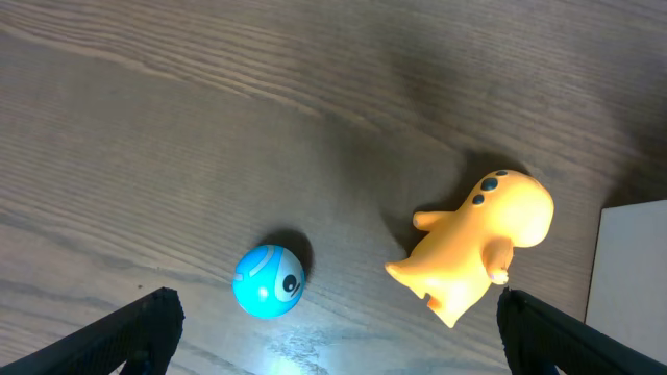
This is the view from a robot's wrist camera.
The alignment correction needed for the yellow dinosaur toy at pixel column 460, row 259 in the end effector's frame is 95 millimetres to the right and 89 millimetres down.
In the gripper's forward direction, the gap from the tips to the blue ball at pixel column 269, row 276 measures 133 millimetres.
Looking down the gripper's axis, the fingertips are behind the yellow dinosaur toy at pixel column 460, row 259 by 135 millimetres.
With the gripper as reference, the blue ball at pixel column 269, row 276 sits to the left.
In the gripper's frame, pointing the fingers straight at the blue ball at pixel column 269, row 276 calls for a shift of 51 millimetres to the left and 104 millimetres down.
